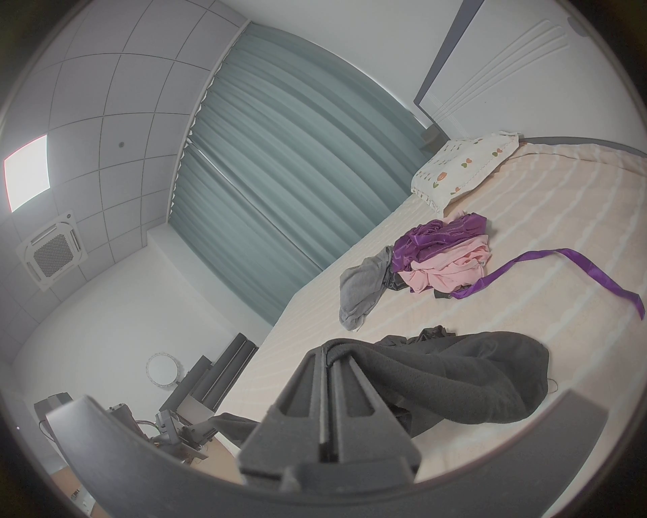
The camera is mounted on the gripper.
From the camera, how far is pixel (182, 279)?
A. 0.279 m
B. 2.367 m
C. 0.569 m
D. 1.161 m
B
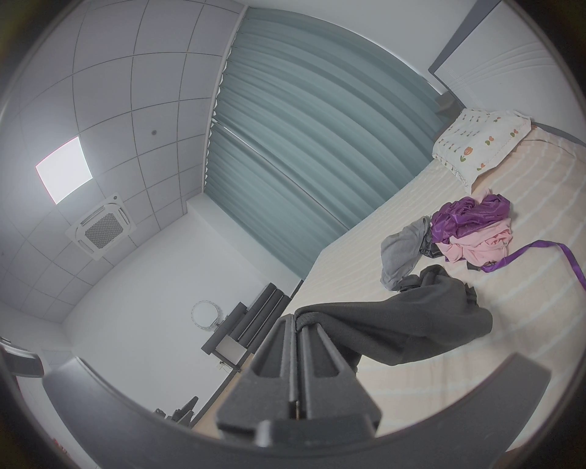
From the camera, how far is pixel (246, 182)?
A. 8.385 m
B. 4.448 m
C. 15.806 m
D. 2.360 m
D
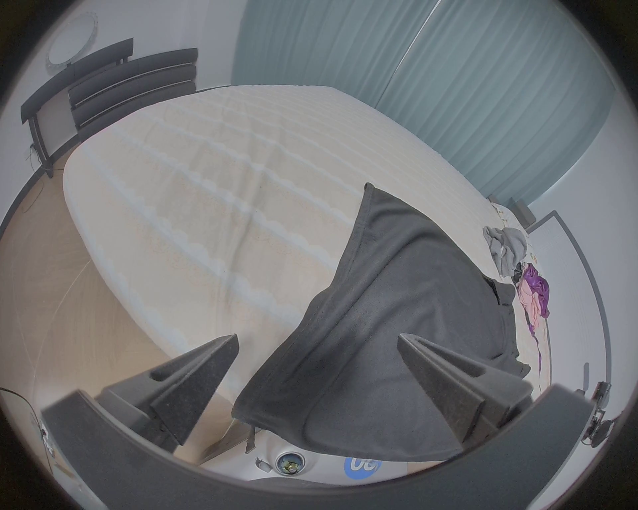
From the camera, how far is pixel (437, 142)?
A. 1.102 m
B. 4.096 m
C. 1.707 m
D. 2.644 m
A
